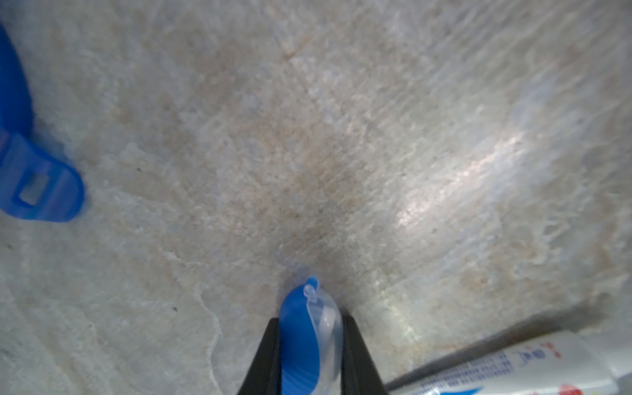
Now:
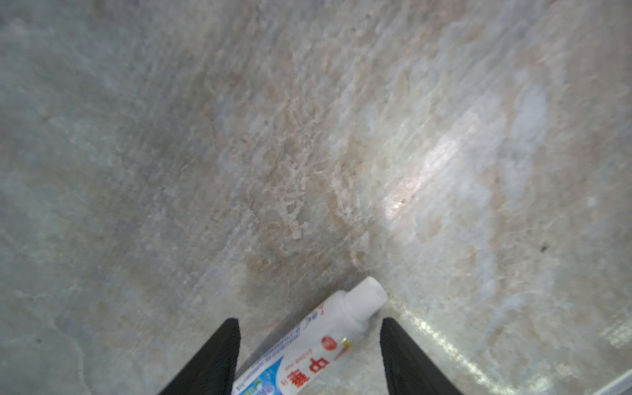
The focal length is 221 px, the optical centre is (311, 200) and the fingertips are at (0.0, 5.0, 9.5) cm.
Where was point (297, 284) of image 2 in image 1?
[508, 312]
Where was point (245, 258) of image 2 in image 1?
[462, 273]
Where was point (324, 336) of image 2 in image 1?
[564, 383]
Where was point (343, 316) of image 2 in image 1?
[600, 369]
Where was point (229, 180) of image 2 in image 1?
[493, 181]
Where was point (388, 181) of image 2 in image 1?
out of view
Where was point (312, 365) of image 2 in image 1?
out of view
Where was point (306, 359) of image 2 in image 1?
out of view
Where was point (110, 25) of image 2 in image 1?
out of view
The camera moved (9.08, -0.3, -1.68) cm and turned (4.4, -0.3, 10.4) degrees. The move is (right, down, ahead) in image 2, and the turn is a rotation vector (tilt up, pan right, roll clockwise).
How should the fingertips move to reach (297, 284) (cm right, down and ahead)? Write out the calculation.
In image 1: (508, 312)
Lens distortion: small
Without the rotation = (508, 312) rotated by (-4.4, 0.3, -10.4) degrees = (537, 295)
Disparity in x = 537 - 297 = 240 px
Pixels from centre = 537 - 311 = 226 px
Depth = (focal length · move right - pixels from centre · move ahead) / disparity = (221 · 9.08 - 226 · (-1.68)) / 240 = (2006.68 - (-379.68)) / 240 = 2386.36 / 240 = 9.9 cm
Right of the camera ≈ -0.7 cm
Down from the camera ≈ 3.5 cm
From the fingertips = (right, down, depth) - fingertips = (-0.7, 3.5, 9.9) - (0.0, 5.0, 9.5) = (-0.7, -1.5, 0.4) cm
Between the fingers? maybe
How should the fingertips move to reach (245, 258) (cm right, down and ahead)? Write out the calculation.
In image 1: (462, 273)
Lens distortion: small
Without the rotation = (462, 273) rotated by (-4.4, 0.3, -10.4) degrees = (480, 263)
Disparity in x = 480 - 245 = 235 px
Pixels from centre = 480 - 311 = 169 px
Depth = (focal length · move right - pixels from centre · move ahead) / disparity = (221 · 9.08 - 169 · (-1.68)) / 235 = (2006.68 - (-283.92)) / 235 = 2290.6 / 235 = 9.7 cm
Right of the camera ≈ -2.9 cm
Down from the camera ≈ 2.4 cm
From the fingertips = (right, down, depth) - fingertips = (-2.9, 2.4, 9.7) - (0.0, 5.0, 9.5) = (-2.9, -2.6, 0.2) cm
Between the fingers? no
